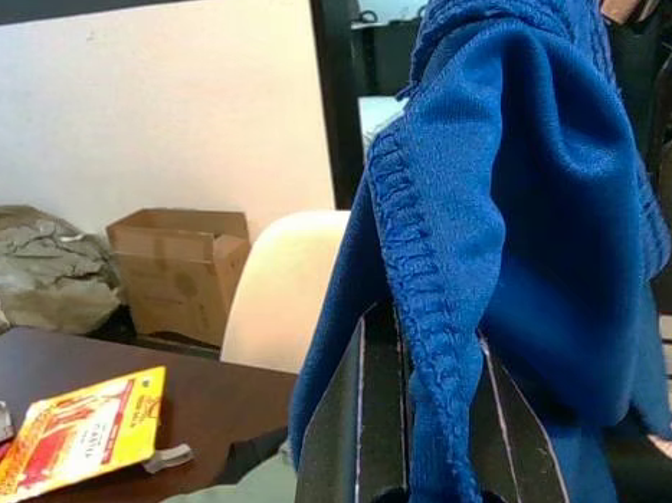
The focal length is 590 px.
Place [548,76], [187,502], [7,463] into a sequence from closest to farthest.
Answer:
[548,76], [187,502], [7,463]

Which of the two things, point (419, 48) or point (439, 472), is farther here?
point (419, 48)

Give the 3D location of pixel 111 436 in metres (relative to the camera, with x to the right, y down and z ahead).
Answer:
(-0.187, 0.155, 0.498)

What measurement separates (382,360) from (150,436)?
453 mm

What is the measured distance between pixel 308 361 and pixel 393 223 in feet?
0.154

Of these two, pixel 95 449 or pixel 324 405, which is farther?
pixel 95 449

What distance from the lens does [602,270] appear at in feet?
0.327

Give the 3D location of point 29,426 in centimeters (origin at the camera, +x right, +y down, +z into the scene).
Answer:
(-27.7, 15.8, 54.2)

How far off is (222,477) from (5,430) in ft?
0.745

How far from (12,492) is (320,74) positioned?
108.2 cm

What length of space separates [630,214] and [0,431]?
591 millimetres

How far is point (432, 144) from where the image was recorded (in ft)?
0.267

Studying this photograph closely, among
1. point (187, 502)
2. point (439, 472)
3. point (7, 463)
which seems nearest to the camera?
point (439, 472)

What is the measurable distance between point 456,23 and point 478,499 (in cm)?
7.3

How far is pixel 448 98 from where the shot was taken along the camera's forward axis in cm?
8.3

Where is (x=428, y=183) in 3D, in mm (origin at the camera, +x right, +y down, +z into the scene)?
(13, -9, 79)

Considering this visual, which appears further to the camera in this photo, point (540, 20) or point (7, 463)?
point (7, 463)

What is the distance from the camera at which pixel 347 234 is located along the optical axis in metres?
0.101

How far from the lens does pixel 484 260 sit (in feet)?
0.248

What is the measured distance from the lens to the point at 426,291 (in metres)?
0.071

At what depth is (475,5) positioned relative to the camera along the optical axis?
0.092m

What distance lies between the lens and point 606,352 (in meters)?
0.107

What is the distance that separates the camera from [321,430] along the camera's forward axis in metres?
0.077
